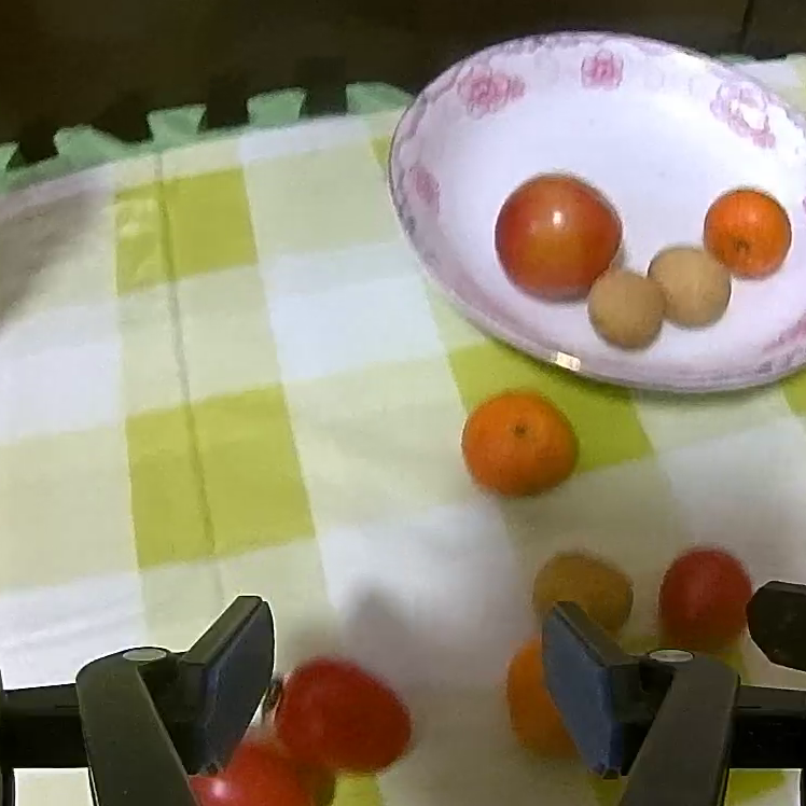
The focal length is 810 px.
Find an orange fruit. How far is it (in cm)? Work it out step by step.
Pixel: (519, 446)
Endpoints: (463, 457), (572, 430)
Apparent size = sqrt((572 - 463)**2 + (457 - 430)**2) = 112 px
Actual size ~ 3.4 cm
Distance = focal length * actual size / apparent size = 810 * 3.4 / 112 = 24.6 cm
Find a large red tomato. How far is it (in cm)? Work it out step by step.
Pixel: (555, 237)
Endpoints: (515, 283), (595, 189)
Apparent size = sqrt((595 - 515)**2 + (283 - 189)**2) = 123 px
Actual size ~ 4.2 cm
Distance = focal length * actual size / apparent size = 810 * 4.2 / 123 = 27.7 cm
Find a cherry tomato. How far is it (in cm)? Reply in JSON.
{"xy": [339, 719], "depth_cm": 19.1}
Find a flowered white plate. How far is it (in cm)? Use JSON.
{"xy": [663, 125], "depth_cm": 32.5}
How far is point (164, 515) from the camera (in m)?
0.245
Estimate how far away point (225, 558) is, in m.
0.238
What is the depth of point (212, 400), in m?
0.268
